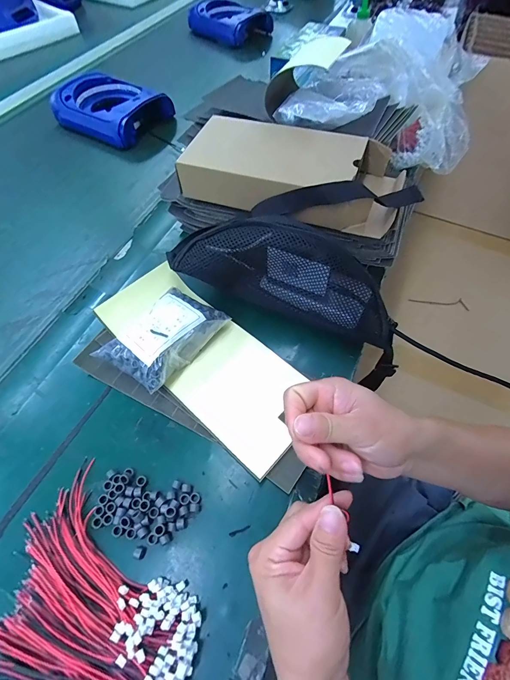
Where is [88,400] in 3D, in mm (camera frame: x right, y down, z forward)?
(-199, 72, 391)

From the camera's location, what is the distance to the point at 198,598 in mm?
290

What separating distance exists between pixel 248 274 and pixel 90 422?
0.255 metres

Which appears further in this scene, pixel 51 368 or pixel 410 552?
pixel 51 368

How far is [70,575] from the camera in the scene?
0.963ft

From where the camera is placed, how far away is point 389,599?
1.119ft

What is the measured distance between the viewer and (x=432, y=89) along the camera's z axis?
0.529 meters

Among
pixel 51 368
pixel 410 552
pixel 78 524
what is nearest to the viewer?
pixel 78 524

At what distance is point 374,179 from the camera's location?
0.476 meters

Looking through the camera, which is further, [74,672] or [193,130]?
[193,130]

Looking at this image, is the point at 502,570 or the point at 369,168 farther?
the point at 369,168

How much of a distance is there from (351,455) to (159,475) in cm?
21.2

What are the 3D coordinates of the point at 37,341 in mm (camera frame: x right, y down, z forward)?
(-288, 3, 434)

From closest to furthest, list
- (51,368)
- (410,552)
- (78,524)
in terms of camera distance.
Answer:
(78,524), (410,552), (51,368)

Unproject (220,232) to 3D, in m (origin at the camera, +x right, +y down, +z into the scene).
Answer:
(-0.041, -0.127, 0.386)

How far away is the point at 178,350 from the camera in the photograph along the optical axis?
378 millimetres

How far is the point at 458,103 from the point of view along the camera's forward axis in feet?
1.935

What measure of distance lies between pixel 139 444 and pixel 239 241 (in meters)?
0.258

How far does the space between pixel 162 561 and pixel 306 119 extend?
1.850 ft

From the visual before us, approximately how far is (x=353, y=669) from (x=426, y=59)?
838 millimetres

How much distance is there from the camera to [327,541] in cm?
22.3

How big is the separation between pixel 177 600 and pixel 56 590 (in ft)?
0.353

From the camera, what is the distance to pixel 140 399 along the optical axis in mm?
389
